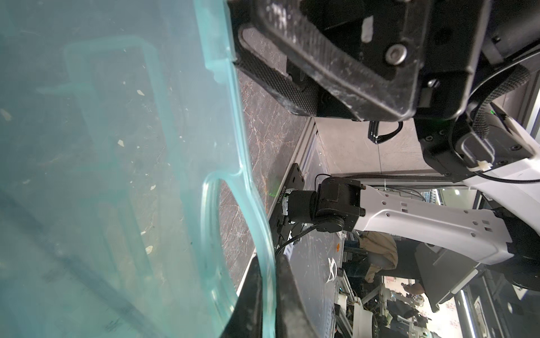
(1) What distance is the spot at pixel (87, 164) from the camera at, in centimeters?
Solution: Roughly 14.5 cm.
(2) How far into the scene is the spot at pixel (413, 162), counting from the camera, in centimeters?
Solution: Roughly 58.0 cm.
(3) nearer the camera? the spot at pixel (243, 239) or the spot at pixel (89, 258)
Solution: The spot at pixel (89, 258).
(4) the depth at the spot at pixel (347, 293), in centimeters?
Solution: Roughly 73.3 cm.
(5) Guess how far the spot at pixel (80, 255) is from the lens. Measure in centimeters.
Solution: Roughly 14.1 cm.
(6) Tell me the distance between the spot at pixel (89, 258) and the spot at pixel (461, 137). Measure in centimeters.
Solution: Roughly 29.9 cm.
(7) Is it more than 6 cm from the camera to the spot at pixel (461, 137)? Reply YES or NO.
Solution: YES.
